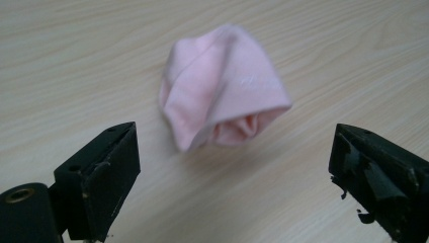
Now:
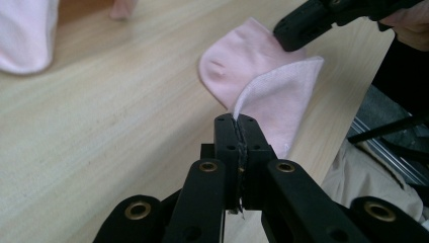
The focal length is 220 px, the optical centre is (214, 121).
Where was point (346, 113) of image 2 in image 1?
out of view
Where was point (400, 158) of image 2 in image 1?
out of view
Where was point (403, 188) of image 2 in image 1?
out of view
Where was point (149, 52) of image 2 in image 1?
[383, 111]
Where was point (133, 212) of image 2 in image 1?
on the gripper
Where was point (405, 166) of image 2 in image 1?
out of view
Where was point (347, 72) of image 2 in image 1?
out of view
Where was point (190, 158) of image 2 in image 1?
out of view
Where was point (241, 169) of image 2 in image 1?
moved
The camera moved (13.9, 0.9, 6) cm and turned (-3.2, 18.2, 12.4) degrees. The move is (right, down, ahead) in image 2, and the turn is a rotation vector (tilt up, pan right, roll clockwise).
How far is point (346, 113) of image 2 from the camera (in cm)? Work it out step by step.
In image 1: out of view, so can't triangulate
Depth by eye ≈ 22.9 cm
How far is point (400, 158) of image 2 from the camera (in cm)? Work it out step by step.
In image 1: out of view, so can't triangulate
Depth by eye ≈ 125.0 cm
